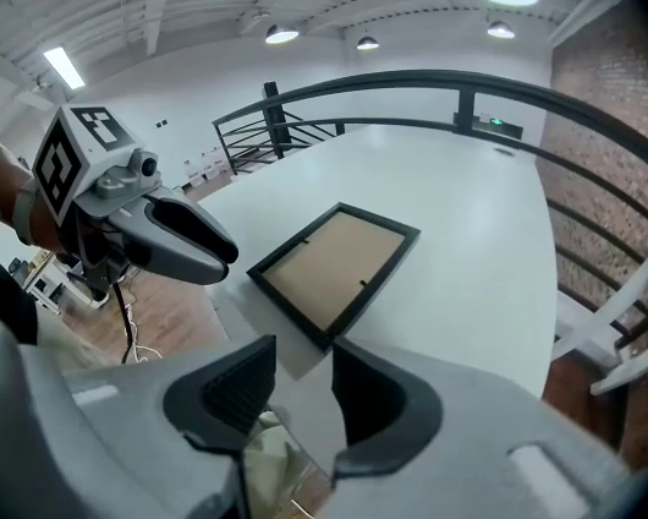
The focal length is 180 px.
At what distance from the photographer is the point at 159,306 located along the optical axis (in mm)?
1066

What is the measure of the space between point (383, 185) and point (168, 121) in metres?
3.87

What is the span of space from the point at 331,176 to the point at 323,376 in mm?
326

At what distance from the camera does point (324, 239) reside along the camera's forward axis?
0.21m

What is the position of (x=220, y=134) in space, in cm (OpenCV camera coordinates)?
(-138.3, -170.6, 194.6)

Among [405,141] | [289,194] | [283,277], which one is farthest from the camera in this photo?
[405,141]

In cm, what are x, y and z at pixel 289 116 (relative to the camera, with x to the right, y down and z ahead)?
(-55.8, -247.2, 263.3)

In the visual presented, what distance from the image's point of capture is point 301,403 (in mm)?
109

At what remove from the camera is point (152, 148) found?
2016mm

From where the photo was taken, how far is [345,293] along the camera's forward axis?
0.16 m

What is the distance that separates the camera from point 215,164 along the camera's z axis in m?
2.89

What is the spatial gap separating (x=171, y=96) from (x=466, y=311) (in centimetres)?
413.7

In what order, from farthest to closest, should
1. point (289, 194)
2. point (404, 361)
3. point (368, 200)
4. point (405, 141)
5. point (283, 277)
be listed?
point (405, 141) → point (289, 194) → point (368, 200) → point (283, 277) → point (404, 361)

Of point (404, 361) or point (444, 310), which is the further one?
point (444, 310)

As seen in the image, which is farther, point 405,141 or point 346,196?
point 405,141

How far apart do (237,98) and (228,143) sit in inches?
40.97

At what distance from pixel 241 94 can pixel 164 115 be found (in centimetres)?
147.3

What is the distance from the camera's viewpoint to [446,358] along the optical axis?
4.59 inches

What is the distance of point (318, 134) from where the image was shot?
10.684 feet

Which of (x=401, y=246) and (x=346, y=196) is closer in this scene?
(x=401, y=246)

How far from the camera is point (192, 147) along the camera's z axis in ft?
8.12

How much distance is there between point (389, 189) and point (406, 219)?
0.08 metres

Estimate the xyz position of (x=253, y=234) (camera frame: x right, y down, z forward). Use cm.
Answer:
(-9.9, -3.5, 24.6)
